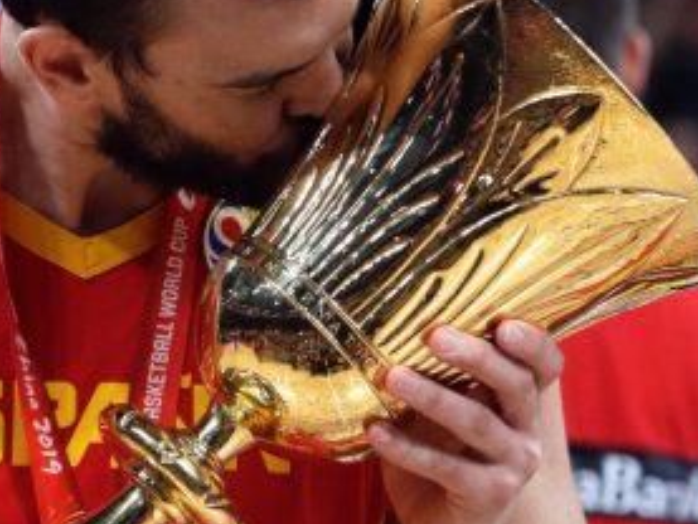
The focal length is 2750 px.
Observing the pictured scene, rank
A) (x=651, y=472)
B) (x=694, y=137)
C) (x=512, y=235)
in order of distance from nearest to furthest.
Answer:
(x=512, y=235) < (x=651, y=472) < (x=694, y=137)

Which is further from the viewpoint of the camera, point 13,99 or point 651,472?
point 651,472

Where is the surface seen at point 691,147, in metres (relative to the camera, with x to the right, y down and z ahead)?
(1.32, -0.44, 10.75)

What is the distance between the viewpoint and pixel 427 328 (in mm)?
2152

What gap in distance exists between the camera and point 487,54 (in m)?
2.24

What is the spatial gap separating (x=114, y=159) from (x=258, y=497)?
1.07 feet

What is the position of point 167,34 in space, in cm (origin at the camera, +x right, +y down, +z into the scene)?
(-15, -19, 226)

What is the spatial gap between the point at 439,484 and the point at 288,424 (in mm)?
133

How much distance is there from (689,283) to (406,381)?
29 cm

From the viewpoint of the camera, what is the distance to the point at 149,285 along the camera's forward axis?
2.47 m

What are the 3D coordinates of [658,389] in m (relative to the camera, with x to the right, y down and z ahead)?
(0.42, 0.17, 3.80)

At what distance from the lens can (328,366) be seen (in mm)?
2159

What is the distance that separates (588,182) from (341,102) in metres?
0.21

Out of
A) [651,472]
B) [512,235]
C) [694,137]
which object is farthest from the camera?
[694,137]

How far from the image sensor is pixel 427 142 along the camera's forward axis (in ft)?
7.29

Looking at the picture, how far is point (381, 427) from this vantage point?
217 centimetres

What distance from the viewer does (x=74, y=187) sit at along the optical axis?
247 centimetres

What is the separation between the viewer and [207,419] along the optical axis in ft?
7.27

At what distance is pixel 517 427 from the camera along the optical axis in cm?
219

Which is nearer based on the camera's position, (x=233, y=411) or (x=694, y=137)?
(x=233, y=411)

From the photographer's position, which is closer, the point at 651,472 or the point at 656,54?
the point at 651,472

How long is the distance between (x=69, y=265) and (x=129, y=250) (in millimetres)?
57

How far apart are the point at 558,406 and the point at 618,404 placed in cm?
127
